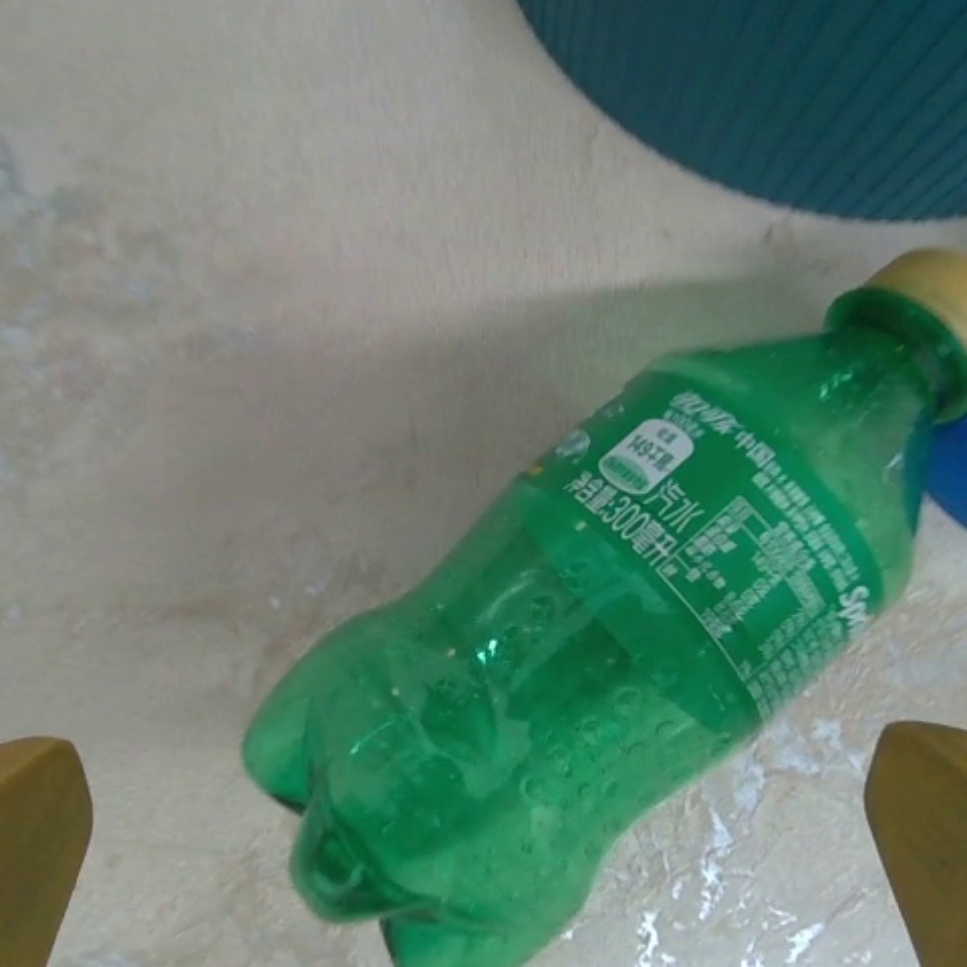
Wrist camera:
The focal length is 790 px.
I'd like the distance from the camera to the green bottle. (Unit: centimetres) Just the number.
11
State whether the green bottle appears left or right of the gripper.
right
